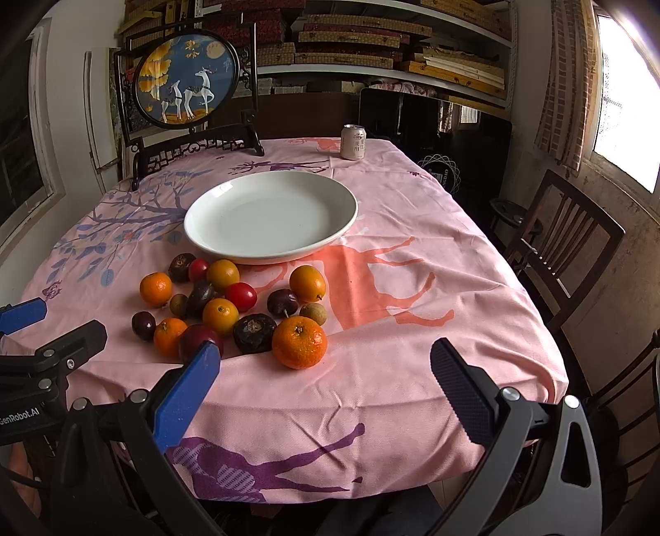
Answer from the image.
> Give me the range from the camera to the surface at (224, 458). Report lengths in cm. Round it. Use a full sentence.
Measured from the camera, the surface at (224, 458) is 14 centimetres away.
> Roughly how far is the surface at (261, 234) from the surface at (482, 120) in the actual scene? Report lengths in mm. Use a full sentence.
A string stretched from the surface at (261, 234) to the surface at (482, 120) would measure 1475 millimetres.
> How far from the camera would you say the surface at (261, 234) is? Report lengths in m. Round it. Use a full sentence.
The distance from the camera to the surface at (261, 234) is 0.34 metres.
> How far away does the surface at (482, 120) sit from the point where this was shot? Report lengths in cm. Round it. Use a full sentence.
In this image, the depth of the surface at (482, 120) is roughly 107 centimetres.
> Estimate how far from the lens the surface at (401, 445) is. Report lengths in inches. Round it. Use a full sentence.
The surface at (401, 445) sits 6 inches from the camera.
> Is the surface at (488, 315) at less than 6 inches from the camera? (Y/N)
N
